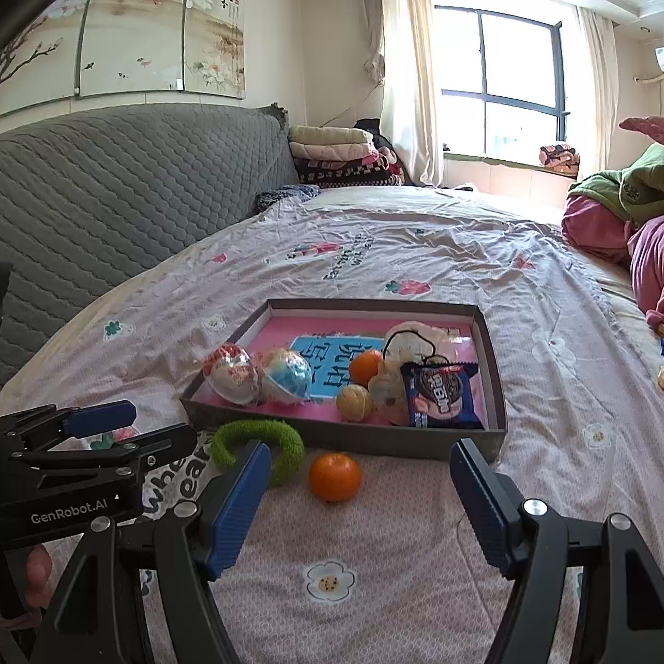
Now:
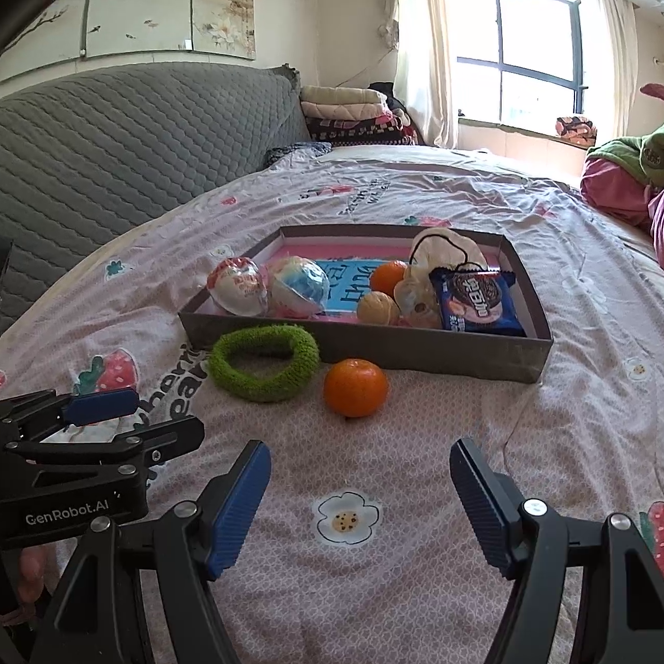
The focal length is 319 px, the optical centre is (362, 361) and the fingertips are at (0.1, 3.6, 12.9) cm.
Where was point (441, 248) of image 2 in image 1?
[411, 342]
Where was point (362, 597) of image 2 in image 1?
[341, 640]
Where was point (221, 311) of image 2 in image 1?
[217, 396]
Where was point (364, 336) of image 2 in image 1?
[342, 430]
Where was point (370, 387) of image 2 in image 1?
[346, 480]
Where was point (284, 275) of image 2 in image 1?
[271, 370]
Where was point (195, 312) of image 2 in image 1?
[194, 397]
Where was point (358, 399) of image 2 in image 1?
[336, 488]
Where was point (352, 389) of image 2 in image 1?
[331, 481]
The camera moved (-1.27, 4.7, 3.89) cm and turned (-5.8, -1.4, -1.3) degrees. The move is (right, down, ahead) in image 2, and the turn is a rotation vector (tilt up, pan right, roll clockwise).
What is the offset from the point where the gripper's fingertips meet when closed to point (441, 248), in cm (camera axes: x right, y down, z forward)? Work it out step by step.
Match in image 1: (411, 342)
Lens distortion: too large to triangulate
Depth by eye ≈ 24.2 cm
Right of the camera ≈ 6.4 cm
Down from the camera ≈ -9.2 cm
From the fingertips = (right, down, depth) − fingertips = (6.4, -9.2, 24.2) − (0.1, 3.6, 12.9) = (6.3, -12.8, 11.3) cm
Would the fingertips close on that exact spot? no
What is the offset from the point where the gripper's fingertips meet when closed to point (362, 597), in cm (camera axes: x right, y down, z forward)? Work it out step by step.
Match in image 1: (341, 640)
Lens distortion: too large to triangulate
Depth by eye ≈ 11.6 cm
Right of the camera ≈ 0.0 cm
Down from the camera ≈ 10.7 cm
From the fingertips = (right, down, depth) − fingertips = (0.0, 10.7, 11.6) − (0.1, 3.6, 12.9) = (-0.1, 7.1, -1.3) cm
Would the fingertips close on that exact spot? no
